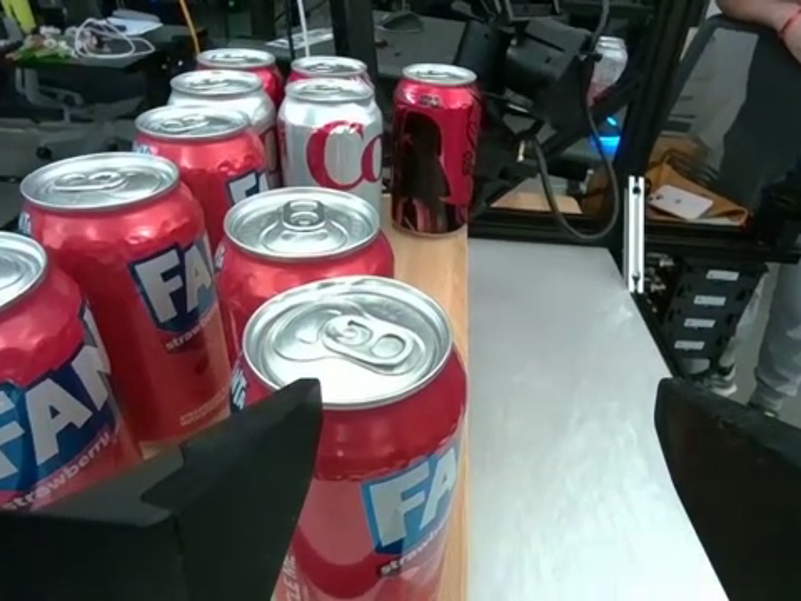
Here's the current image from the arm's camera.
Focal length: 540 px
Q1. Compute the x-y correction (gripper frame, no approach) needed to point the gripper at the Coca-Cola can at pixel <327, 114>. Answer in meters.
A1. Left 0.075m and up 0.053m

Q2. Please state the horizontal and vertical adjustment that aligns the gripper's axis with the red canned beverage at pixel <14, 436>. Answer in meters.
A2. Left 0.128m and down 0.030m

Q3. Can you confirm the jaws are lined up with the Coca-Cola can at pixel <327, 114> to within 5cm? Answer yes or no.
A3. No

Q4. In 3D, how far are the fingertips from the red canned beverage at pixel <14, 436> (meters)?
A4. 0.135m

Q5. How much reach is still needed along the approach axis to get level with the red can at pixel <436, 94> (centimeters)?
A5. 30.8cm

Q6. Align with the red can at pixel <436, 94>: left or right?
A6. Left

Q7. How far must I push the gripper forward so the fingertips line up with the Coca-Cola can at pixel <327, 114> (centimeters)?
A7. 24.2cm

